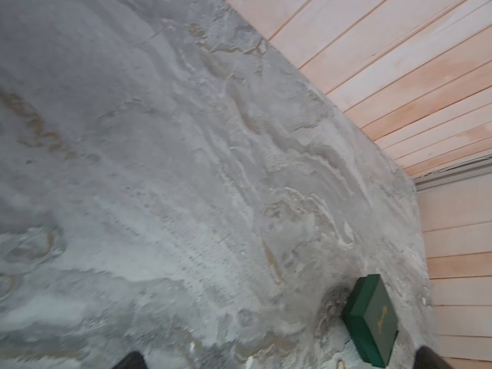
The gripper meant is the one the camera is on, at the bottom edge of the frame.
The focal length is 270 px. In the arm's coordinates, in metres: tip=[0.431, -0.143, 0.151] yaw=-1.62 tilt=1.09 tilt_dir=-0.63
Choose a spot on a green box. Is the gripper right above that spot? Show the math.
Green box: at (371, 320)
Where the gripper would land: (135, 341)
Offset right in the image ≈ 0.279 m
Offset up in the image ≈ 0.012 m
Image right, in the arm's axes = (cos(yaw), sin(yaw)) = (cos(-1.62), sin(-1.62)) = (-0.049, -0.999)
Image up, in the arm's axes = (-sin(yaw), cos(yaw)) = (0.999, -0.049)
Move = offset right · image right + offset up · image up = 0.279 · (-0.049, -0.999) + 0.012 · (0.999, -0.049) = (-0.002, -0.279) m
New position = tip + move = (0.431, -0.143) + (-0.002, -0.279) = (0.429, -0.422) m
Length of the move = √((-0.002)² + (-0.279)²) = 0.279 m
Lined up (within 0.02 m)? 0.279 ≥ 0.02, so no
